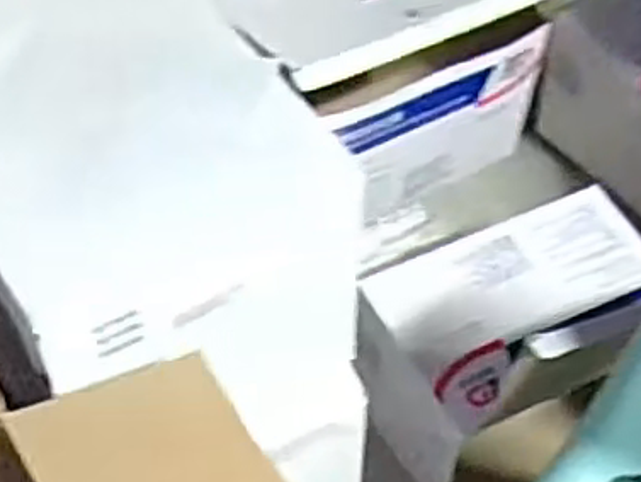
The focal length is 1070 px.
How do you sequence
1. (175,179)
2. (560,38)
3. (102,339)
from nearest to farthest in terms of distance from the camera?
(102,339) → (175,179) → (560,38)

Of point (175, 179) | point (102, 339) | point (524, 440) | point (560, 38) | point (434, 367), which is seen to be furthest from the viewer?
point (560, 38)

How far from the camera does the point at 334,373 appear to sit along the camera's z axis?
658 millimetres

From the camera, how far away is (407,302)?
0.876m

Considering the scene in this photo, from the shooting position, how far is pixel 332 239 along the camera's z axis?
0.588 m

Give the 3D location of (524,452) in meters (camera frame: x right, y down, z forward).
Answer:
(0.195, 0.201, 1.009)

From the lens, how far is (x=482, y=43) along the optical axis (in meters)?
0.911

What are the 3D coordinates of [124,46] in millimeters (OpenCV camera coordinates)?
(-109, -108, 614)

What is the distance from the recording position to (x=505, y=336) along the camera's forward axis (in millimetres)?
884

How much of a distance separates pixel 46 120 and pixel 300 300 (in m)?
0.167

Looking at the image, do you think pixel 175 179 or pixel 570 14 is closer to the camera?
pixel 175 179

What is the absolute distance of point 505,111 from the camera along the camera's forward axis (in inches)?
39.36

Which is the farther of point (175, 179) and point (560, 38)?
point (560, 38)

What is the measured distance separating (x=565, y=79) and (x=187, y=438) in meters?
0.786

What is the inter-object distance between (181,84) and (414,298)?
34.1 cm

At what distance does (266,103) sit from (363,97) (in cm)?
29.9

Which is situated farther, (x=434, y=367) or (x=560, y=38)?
(x=560, y=38)

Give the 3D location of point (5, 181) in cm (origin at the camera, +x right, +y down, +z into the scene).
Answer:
(-16.1, -3.0, 56.0)

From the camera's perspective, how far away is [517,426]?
1.016m

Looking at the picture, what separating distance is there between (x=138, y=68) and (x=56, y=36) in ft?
0.162

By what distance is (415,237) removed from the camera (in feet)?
3.888

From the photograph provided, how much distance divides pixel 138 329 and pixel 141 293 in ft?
0.083

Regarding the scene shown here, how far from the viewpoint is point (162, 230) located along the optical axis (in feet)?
1.861
